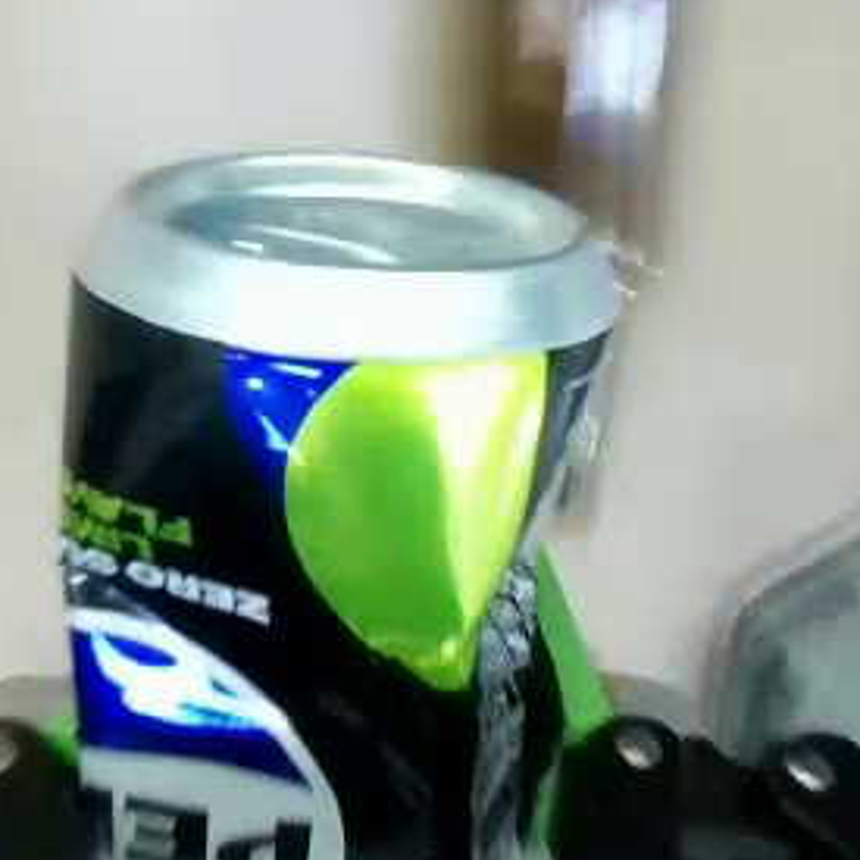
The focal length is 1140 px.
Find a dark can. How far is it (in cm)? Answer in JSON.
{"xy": [339, 348], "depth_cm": 9.6}
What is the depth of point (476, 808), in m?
0.11
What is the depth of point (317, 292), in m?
0.10
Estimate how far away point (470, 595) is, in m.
0.10
